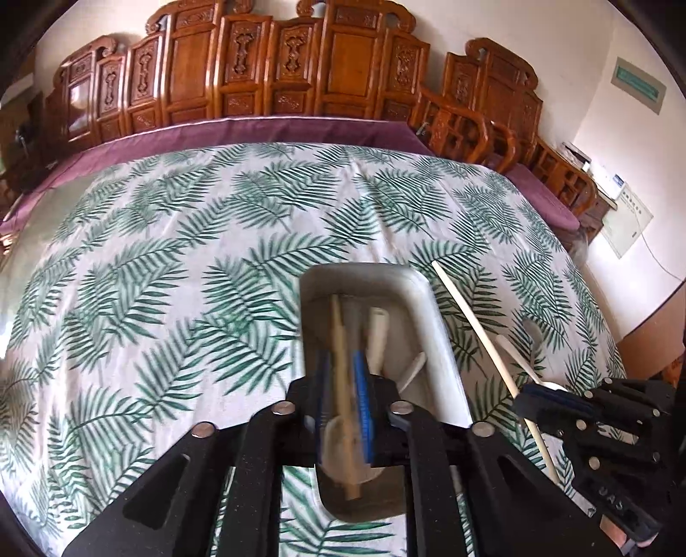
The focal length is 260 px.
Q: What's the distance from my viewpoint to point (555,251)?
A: Looks like 0.443 m.
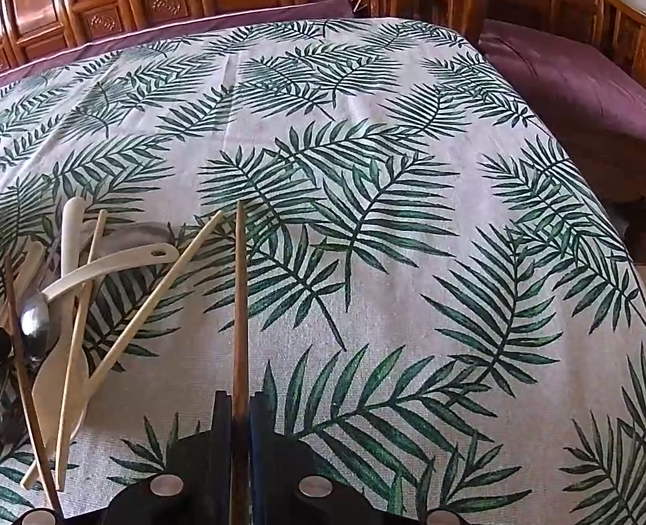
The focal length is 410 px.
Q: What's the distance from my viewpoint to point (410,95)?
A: Looks like 0.362 m.
